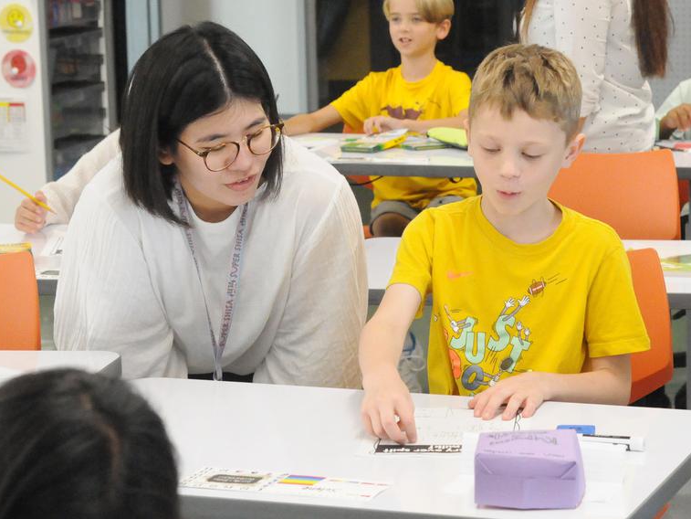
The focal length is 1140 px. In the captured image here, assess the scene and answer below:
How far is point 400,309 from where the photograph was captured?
1844mm

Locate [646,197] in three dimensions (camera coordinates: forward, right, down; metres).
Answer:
(2.92, 0.77, -0.16)

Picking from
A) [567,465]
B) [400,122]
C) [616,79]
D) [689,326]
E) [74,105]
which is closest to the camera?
[567,465]

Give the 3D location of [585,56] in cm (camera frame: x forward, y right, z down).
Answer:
(317, 66, -56)

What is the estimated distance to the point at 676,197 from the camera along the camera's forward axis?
290cm

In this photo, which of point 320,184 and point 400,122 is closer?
point 320,184

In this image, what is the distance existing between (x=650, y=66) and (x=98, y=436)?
297 centimetres

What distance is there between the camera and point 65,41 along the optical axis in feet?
18.3

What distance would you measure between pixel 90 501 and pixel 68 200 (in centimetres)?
241

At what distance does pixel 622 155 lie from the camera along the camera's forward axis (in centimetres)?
296

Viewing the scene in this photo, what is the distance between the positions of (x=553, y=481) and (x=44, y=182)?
175 inches

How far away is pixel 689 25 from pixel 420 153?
299 cm

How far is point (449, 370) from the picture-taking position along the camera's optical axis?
1948 millimetres

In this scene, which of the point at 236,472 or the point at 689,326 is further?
the point at 689,326

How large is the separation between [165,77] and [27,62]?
3618 millimetres

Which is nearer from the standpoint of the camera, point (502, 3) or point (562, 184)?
point (562, 184)

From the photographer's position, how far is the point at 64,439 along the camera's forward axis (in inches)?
27.1

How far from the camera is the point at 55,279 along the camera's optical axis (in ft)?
8.40

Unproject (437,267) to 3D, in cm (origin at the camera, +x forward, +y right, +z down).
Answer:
(191, 15, 1)

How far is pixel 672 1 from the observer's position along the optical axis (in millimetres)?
6100

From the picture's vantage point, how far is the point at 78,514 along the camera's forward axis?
2.19ft

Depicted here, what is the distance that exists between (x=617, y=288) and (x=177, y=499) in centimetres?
126

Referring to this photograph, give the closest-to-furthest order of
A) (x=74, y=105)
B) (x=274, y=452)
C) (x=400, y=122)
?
(x=274, y=452), (x=400, y=122), (x=74, y=105)
